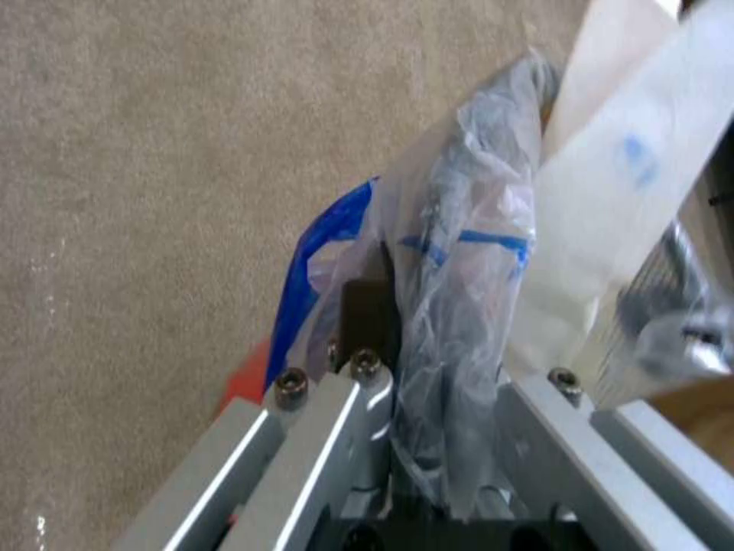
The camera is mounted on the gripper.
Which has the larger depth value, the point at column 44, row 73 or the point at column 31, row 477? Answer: The point at column 44, row 73
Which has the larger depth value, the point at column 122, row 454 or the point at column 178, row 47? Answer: The point at column 178, row 47
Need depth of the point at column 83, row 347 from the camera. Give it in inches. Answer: 13.9 inches
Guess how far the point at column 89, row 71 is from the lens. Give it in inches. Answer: 15.7 inches
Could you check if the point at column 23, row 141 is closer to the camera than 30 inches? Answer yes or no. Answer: Yes
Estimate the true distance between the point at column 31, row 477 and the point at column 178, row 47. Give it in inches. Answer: 14.7 inches
